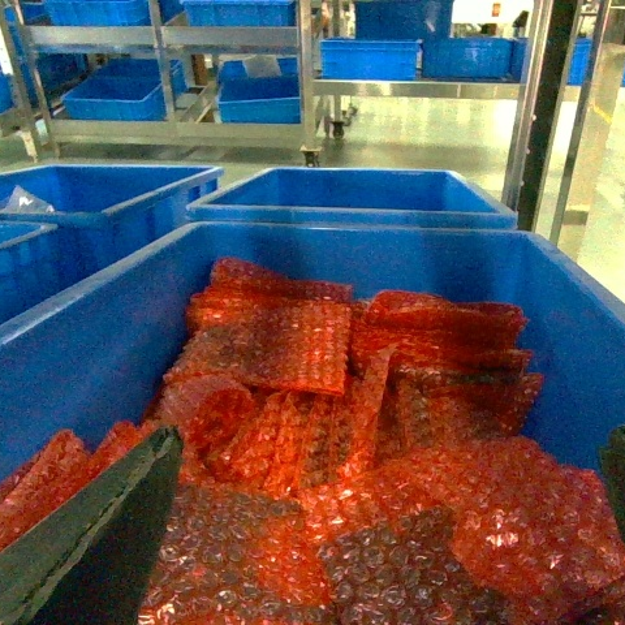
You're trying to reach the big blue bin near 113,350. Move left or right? left
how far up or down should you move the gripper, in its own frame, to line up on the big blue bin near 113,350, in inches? 5.1 in down
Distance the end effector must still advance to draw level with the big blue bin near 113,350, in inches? roughly 8.9 in
